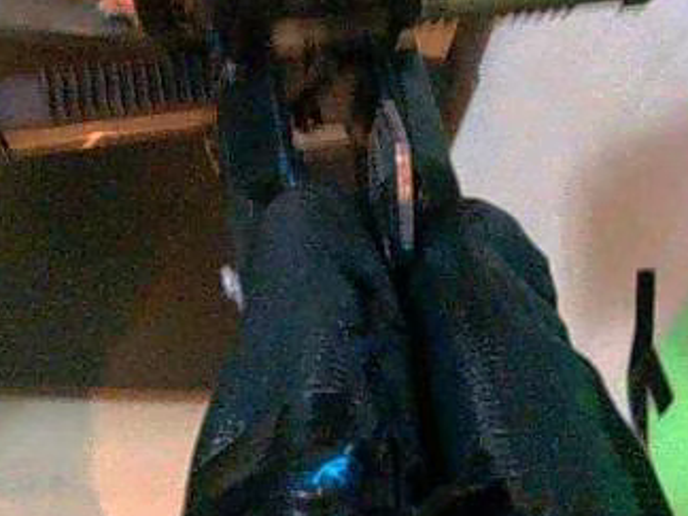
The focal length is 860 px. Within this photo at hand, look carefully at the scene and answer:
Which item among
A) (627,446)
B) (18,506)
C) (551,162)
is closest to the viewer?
(627,446)

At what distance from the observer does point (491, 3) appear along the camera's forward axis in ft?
0.476

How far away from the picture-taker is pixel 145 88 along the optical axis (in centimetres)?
14.7

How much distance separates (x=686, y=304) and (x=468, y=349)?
1.323ft

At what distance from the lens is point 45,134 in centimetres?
14.5

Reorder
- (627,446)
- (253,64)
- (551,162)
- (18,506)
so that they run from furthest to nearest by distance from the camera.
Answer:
(18,506)
(551,162)
(253,64)
(627,446)

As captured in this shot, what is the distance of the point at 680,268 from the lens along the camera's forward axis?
44.6cm

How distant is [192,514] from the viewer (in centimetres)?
6.6

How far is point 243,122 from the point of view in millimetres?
122

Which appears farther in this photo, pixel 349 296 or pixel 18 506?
pixel 18 506

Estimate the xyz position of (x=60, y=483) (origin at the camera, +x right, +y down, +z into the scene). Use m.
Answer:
(-0.300, 0.235, 0.925)

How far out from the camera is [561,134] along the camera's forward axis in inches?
22.28

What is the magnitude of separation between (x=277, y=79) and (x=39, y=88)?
0.155 feet

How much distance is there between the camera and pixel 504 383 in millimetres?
68

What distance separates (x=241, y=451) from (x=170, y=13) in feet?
0.349

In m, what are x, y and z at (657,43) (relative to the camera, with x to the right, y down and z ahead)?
(0.173, -0.119, 0.465)

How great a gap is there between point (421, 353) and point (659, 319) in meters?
0.420

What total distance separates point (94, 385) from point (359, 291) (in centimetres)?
95.4

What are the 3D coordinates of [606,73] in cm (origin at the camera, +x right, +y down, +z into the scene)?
(15.9, -11.3, 51.3)

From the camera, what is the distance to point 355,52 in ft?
0.419

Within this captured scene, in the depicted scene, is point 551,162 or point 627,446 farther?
point 551,162

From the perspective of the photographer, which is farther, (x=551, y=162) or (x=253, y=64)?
(x=551, y=162)

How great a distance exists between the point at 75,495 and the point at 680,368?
684 millimetres
